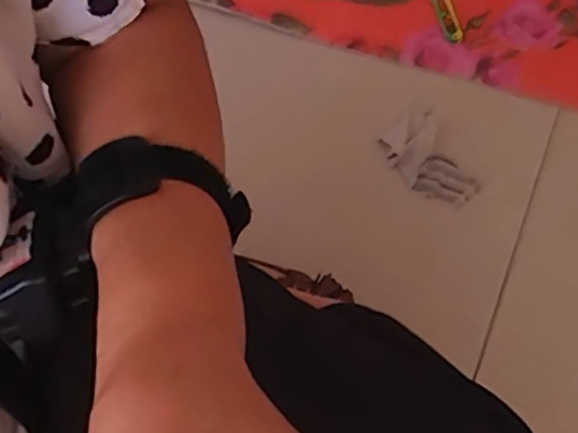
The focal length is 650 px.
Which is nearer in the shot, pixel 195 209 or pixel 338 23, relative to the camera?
pixel 195 209

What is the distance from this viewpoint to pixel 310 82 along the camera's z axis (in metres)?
0.865

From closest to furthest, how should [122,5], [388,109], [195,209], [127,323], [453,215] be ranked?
[127,323] < [195,209] < [122,5] < [453,215] < [388,109]

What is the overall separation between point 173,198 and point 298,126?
2.005 ft

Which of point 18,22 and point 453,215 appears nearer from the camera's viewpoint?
point 18,22

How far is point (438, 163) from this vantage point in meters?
0.777

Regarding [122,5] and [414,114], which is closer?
[122,5]

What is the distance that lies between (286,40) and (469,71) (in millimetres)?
244

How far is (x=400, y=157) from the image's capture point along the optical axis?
76.6cm

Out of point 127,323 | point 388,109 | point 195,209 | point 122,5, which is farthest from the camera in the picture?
point 388,109

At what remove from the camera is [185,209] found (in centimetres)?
26.4

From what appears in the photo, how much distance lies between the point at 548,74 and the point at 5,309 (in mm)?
853

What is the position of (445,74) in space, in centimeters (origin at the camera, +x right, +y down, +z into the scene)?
(20.4, -18.5, 82.9)

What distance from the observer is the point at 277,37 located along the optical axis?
2.816ft

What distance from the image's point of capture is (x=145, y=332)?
0.215 m

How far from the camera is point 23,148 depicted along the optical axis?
29.8cm

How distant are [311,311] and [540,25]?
2.146 ft

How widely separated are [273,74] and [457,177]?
28.5 cm

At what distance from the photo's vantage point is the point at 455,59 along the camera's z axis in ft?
2.714

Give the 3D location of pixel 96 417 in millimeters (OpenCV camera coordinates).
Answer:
(-58, 61, 208)

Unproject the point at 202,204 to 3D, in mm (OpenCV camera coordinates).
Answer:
(-35, -5, 270)

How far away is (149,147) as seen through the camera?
276mm

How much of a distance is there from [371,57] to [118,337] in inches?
26.77
